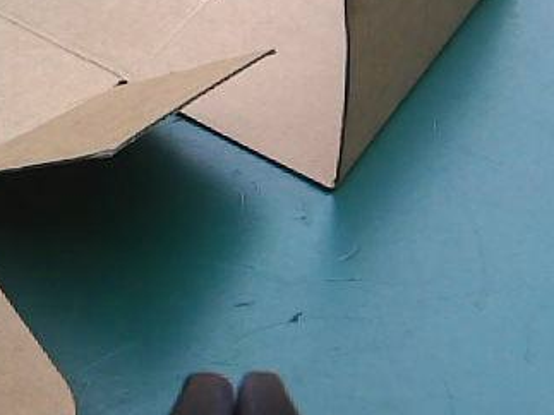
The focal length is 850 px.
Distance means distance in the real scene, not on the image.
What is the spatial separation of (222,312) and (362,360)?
50 millimetres

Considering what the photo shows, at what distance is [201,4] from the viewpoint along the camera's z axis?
37.8 cm

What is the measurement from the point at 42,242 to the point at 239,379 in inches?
3.53

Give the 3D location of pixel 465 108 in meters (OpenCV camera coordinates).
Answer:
(0.075, -0.040, 0.347)

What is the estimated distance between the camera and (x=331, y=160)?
327mm

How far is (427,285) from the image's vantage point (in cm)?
29.8

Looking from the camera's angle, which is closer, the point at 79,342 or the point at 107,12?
the point at 79,342

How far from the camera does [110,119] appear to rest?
0.895ft

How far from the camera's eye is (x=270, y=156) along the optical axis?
32.7 centimetres

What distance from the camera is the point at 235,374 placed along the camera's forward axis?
0.276 meters

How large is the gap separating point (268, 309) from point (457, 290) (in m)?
0.065

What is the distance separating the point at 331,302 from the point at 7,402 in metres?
0.111

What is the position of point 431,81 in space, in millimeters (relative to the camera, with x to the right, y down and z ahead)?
(63, -52, 356)

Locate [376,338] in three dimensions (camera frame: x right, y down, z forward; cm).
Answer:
(3.3, 4.4, 28.5)

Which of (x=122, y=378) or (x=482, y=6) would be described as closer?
(x=122, y=378)

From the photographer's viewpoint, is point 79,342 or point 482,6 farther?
point 482,6

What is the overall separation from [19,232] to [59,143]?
0.182 feet

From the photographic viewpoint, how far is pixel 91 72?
1.145 ft

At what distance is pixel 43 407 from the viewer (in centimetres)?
24.8

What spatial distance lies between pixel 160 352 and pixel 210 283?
31mm

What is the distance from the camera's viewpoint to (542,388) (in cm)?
27.7
